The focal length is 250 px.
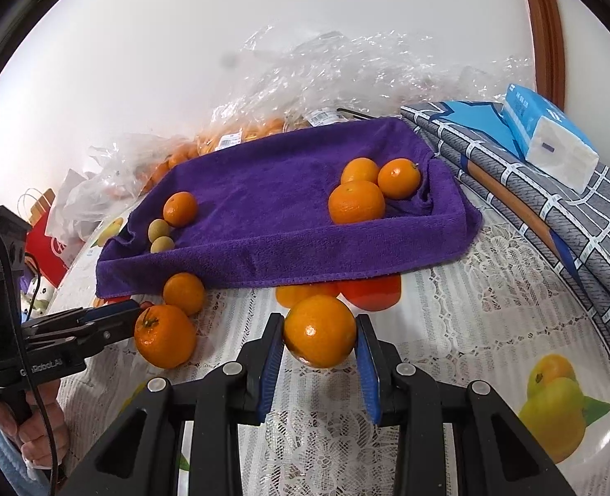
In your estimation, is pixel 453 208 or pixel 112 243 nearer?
pixel 453 208

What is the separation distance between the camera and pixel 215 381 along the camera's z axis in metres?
0.070

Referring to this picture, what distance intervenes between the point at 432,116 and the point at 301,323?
0.797ft

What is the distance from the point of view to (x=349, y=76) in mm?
341

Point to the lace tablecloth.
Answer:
(458, 318)

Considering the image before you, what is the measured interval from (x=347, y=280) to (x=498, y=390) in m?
0.116

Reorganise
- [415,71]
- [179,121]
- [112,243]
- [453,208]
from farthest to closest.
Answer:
[179,121] > [415,71] > [112,243] > [453,208]

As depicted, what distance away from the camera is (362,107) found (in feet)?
1.049

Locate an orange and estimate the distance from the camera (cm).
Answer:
(319,331), 9.6 cm

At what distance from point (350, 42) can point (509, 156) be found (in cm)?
33.5

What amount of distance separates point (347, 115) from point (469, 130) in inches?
7.12

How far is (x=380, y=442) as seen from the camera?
88 mm

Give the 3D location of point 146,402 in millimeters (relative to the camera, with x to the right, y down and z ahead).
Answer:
(-49, 46, 55)

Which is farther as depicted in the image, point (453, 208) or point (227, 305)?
point (227, 305)

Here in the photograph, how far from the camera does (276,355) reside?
0.316ft

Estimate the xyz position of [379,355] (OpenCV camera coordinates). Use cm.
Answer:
(2.7, 3.9, 8.4)

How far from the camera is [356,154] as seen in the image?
256 mm

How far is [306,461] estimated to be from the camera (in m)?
0.089

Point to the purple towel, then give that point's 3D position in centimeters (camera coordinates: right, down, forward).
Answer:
[273, 206], at (-3.0, -3.9, 23.8)

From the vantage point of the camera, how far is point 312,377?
0.401 feet
